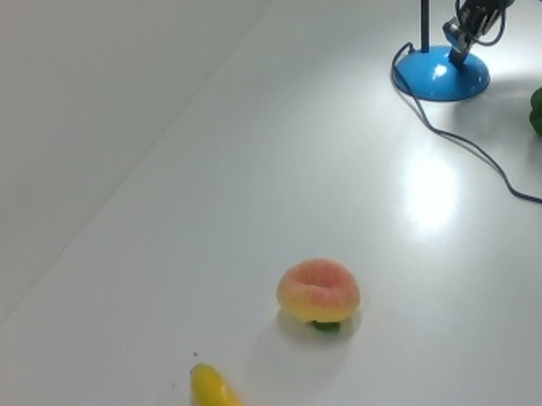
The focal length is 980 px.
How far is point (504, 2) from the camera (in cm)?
127.3
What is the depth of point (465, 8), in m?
1.296
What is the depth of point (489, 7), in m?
1.275
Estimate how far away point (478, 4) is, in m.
1.276
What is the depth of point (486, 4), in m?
1.272
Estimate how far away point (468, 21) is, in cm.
129.8
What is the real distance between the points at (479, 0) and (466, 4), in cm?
2.1
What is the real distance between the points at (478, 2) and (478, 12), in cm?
2.2
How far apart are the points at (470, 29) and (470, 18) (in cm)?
3.6
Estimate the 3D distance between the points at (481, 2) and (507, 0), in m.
0.033
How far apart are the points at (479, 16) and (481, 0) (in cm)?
4.0
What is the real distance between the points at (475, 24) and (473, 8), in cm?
4.1
